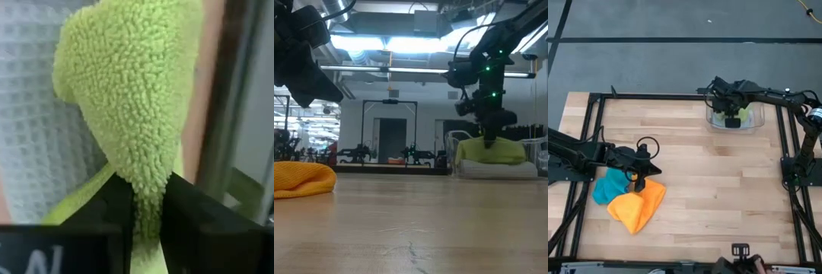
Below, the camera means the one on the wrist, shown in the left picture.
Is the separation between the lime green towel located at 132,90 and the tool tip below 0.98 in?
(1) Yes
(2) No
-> (2)
